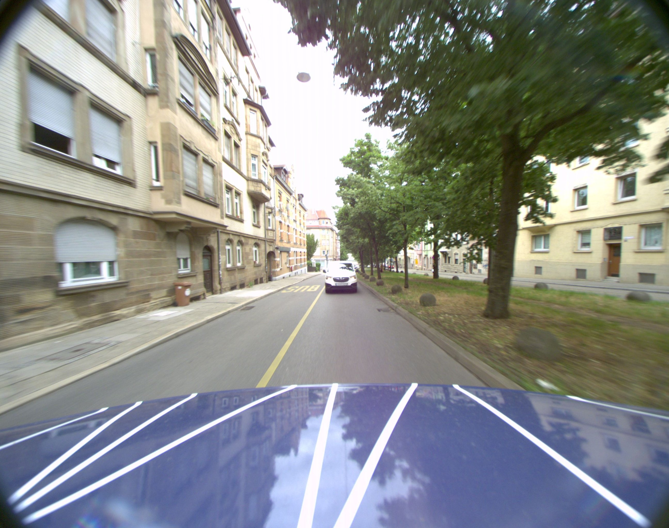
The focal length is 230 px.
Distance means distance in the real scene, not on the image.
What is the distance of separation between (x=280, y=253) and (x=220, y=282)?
13.8 m

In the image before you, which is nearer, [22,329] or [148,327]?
[22,329]

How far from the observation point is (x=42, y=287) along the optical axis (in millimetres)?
5081

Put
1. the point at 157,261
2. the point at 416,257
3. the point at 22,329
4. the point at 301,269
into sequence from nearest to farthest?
the point at 22,329 < the point at 157,261 < the point at 301,269 < the point at 416,257

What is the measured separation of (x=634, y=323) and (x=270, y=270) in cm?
2325

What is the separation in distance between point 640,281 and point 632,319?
1442 centimetres

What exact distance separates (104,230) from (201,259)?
477 cm

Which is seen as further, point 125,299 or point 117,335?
point 125,299

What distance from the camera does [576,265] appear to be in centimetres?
1833

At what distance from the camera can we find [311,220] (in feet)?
242

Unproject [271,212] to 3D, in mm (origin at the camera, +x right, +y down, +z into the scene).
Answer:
(-5970, -4989, 21665)

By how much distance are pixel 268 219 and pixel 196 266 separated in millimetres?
11386

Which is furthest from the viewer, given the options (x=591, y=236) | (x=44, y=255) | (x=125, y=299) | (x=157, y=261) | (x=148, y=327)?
(x=591, y=236)

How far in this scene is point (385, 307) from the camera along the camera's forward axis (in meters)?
9.06

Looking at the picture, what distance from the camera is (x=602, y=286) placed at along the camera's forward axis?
15757 mm

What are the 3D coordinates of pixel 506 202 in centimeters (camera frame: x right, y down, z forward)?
(375, -142, 517)

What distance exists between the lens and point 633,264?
1478 centimetres

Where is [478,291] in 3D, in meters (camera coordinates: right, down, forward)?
(7.33, 1.28, 12.04)

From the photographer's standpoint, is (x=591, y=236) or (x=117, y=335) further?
(x=591, y=236)

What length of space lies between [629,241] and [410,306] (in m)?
17.4

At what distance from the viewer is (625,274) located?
15.1 m

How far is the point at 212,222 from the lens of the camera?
10.5m

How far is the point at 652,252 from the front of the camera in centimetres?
1402
